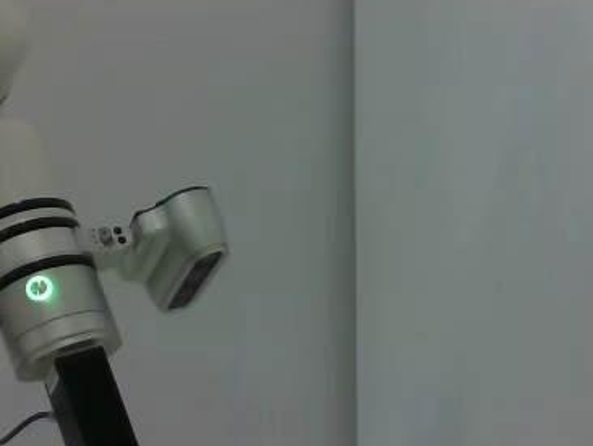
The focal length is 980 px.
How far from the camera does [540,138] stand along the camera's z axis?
702 mm

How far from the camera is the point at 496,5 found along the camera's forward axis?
75.1 cm

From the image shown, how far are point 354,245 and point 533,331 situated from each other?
290 millimetres

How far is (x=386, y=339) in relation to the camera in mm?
896

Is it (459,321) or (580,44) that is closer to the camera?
(580,44)

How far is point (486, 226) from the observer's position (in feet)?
2.486

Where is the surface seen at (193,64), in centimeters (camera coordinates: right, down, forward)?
(-9.2, -14.2, 89.4)

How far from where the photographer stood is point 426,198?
0.835m

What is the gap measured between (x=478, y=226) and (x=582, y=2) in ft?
0.618

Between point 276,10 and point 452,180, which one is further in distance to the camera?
point 276,10

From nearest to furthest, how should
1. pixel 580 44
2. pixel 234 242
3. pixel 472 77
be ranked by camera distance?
pixel 580 44 < pixel 472 77 < pixel 234 242

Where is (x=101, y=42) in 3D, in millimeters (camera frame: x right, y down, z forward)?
(-167, -154, 858)

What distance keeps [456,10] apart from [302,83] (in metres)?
0.192

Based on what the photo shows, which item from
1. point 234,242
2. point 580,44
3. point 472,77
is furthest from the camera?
point 234,242

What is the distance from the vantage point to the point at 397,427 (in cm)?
87.8

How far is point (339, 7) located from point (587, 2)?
33.7 cm

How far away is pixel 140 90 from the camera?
2.864ft

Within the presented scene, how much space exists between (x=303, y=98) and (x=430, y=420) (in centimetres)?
32.7

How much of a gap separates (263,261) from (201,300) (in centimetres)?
7.1

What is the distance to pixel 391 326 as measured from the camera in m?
0.887

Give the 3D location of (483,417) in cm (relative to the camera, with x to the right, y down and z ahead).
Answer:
(14.7, 15.3, 76.0)

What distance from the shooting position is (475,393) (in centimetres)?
76.9
